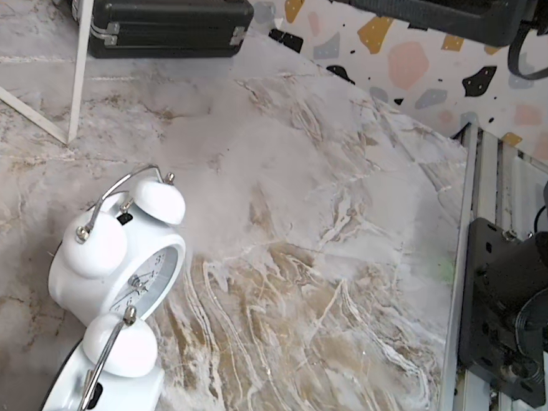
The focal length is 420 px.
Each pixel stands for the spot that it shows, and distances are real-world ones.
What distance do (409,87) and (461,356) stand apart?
0.416 m

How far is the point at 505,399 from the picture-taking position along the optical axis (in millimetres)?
413

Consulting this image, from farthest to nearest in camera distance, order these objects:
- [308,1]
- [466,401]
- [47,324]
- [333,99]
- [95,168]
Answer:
[308,1]
[333,99]
[466,401]
[95,168]
[47,324]

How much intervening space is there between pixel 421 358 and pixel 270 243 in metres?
0.152

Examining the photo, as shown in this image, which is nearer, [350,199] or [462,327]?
[462,327]

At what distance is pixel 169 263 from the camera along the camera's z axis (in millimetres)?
262

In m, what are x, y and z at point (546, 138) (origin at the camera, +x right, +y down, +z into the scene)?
(0.342, -0.078, 0.713)

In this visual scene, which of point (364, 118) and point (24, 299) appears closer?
point (24, 299)

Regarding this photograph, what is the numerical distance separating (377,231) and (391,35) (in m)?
0.328

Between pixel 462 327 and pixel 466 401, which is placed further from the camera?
pixel 462 327

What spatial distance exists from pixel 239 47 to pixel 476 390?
1.398 feet

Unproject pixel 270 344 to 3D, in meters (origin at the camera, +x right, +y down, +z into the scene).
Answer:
(-0.005, 0.102, 0.333)

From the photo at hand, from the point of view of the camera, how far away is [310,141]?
53.5cm

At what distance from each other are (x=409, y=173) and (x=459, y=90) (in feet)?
0.634

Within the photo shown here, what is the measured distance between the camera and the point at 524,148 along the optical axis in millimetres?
728

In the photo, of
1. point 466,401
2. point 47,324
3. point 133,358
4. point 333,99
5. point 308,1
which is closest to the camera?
point 133,358

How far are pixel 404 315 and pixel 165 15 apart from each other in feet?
1.231

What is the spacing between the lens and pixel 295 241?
41.8 centimetres

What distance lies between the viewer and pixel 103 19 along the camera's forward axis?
425 mm

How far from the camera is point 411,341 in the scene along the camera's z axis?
40.6 centimetres

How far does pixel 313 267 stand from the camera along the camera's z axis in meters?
0.407

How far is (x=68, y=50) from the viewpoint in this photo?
1.441 feet

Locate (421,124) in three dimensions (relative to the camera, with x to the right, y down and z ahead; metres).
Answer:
(0.184, -0.098, 0.670)
